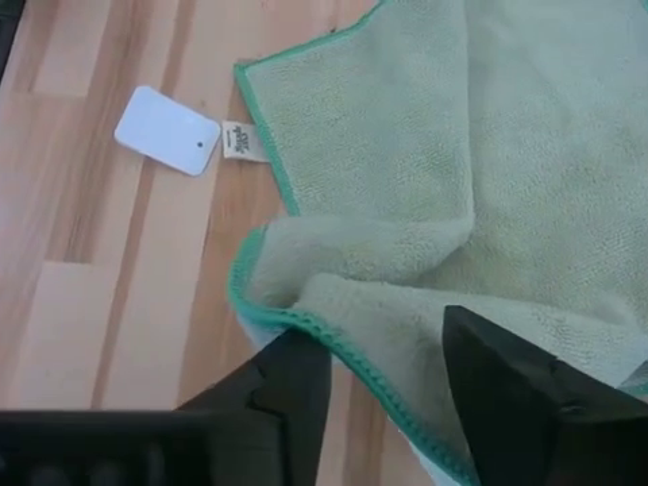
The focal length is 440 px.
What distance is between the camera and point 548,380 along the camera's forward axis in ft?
0.21

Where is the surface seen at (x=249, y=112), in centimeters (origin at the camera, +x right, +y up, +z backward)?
(-4.4, 7.8, -26.3)

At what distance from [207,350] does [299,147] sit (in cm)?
12.4

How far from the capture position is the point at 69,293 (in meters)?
0.24

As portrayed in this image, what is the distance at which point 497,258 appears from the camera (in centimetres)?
23.5

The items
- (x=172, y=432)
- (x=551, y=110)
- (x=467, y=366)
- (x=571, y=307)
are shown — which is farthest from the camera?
(x=551, y=110)

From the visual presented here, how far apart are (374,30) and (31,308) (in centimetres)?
25.6

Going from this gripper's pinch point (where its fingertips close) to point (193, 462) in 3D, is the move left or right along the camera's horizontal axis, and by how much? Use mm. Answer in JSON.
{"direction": "left", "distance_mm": 28}

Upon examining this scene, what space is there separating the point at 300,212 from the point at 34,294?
0.15m

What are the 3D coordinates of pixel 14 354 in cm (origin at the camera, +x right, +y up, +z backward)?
(-16.3, -5.9, -23.6)

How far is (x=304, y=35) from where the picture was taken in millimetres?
274

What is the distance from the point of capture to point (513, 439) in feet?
0.22

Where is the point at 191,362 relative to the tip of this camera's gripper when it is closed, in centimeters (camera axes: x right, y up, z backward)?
(-8.6, -4.3, -12.3)

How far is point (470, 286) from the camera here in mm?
231

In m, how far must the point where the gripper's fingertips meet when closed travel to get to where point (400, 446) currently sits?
0.14

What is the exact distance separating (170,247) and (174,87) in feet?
0.33

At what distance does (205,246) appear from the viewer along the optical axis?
24.5 centimetres

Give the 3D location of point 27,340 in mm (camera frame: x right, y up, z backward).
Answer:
(-157, -52, -238)

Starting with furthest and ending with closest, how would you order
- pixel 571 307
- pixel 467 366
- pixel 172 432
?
pixel 571 307 → pixel 467 366 → pixel 172 432

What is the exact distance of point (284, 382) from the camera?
0.07 m

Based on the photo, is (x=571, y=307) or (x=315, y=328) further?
(x=571, y=307)

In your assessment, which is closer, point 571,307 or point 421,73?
point 571,307

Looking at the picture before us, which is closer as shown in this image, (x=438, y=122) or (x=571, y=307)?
(x=571, y=307)

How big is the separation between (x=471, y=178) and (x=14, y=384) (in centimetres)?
27.0

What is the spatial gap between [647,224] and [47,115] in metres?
0.36

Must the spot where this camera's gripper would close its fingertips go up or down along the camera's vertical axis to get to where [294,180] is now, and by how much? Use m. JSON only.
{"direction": "up", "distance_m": 0.055}

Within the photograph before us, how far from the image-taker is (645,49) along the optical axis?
26.2cm
